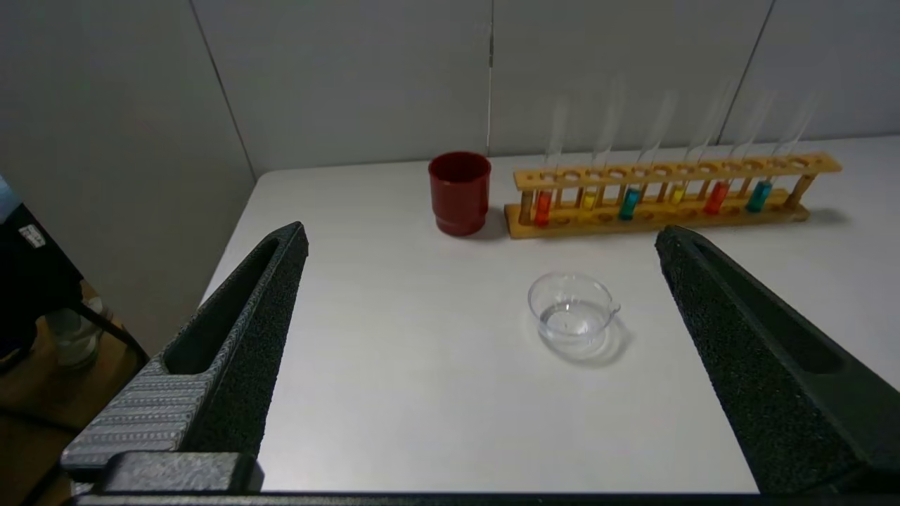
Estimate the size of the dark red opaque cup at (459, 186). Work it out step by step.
Physical size ≈ 11.4 cm
Endpoints: (459, 152), (459, 235)
Size in pixels = 235 - 152 = 83 px
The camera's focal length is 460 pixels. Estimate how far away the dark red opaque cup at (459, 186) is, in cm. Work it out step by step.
Distance from the camera = focal length * physical size / size in pixels = 460 * 11.4 / 83 = 63.2 cm
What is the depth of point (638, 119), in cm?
75.0
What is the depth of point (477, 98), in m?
0.716
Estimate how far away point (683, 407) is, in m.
0.422
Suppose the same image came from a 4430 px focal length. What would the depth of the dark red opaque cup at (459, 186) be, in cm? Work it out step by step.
Distance from the camera = focal length * physical size / size in pixels = 4430 * 11.4 / 83 = 608.5 cm
